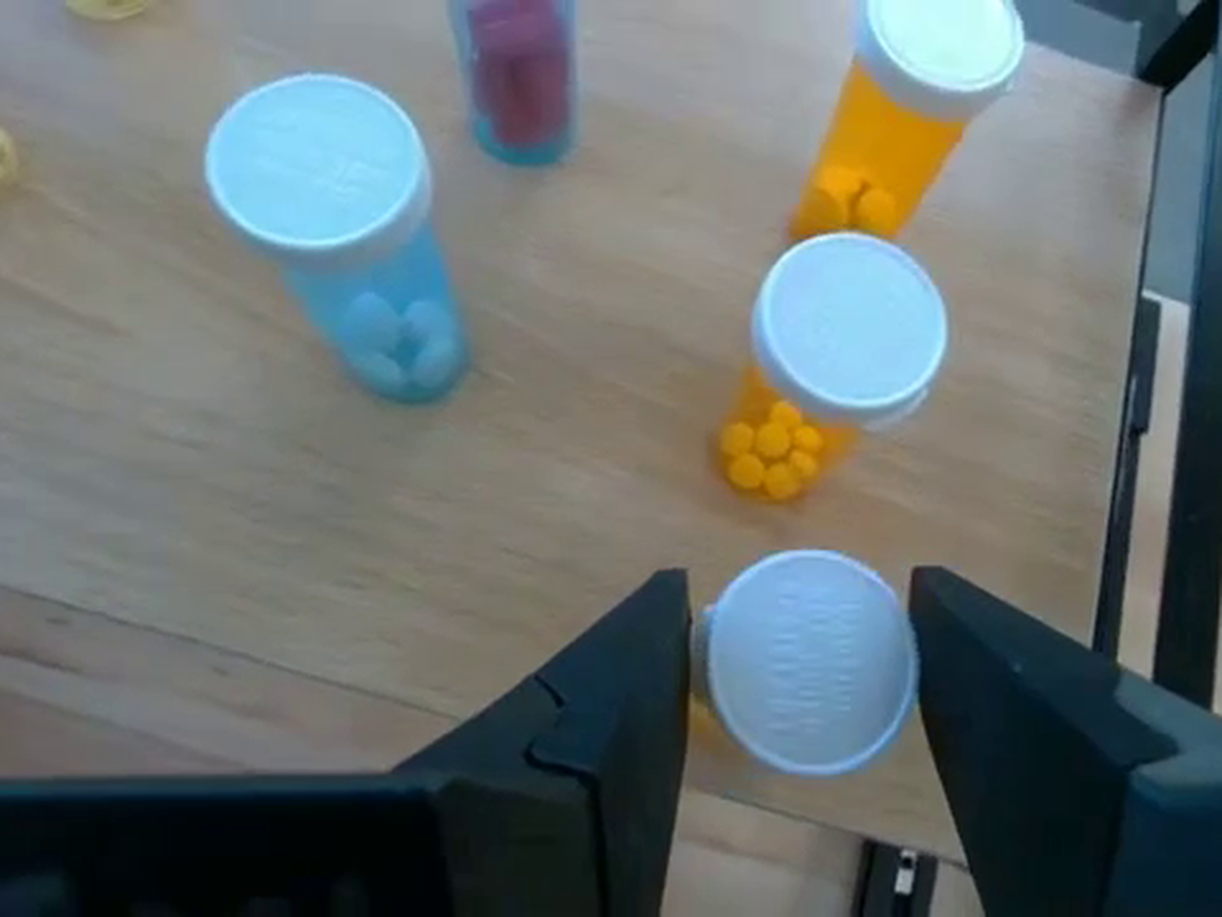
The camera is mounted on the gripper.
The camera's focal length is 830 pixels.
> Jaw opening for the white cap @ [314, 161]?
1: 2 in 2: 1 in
2
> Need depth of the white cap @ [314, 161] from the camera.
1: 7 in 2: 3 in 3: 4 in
3
